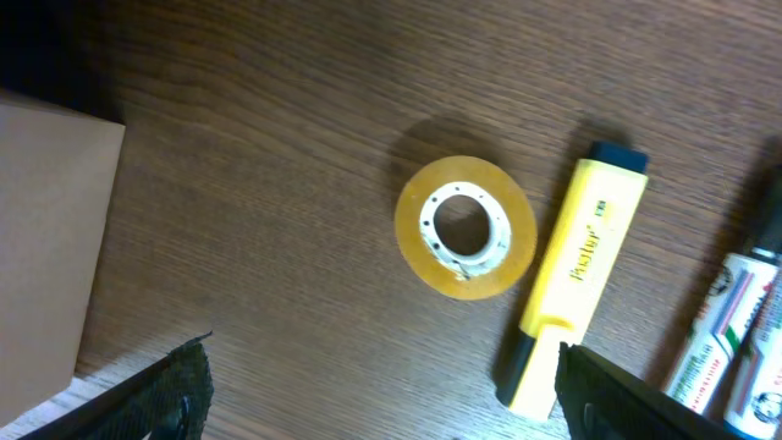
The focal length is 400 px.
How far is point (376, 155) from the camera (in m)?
0.173
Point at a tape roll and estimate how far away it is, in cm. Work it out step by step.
Position in the image: (519, 245)
Edge pixels: (413, 175), (517, 280)
Apparent span = √((517 − 413)² + (280 − 175)²) = 148 px
Actual span ≈ 5.9 cm
Distance from the camera = focal length × actual span / apparent span = 400 × 5.9 / 148 = 15.9 cm
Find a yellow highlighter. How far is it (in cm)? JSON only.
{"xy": [574, 275], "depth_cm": 15.9}
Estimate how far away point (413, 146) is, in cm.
17.2
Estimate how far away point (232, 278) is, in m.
0.186
